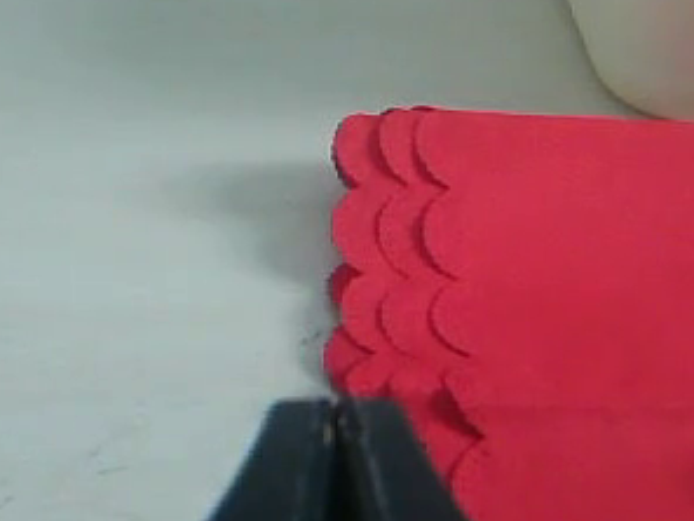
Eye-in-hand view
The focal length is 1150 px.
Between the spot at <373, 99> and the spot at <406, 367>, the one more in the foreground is the spot at <406, 367>.
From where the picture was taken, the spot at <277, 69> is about 51.8 cm away.
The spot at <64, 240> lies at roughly 42.3 cm from the camera.
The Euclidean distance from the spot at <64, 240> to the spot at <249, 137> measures 9.4 cm.
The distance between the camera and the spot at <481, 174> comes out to 41.8 cm.
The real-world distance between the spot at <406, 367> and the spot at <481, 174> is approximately 8.9 cm.
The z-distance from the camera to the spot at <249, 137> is 47.7 cm.
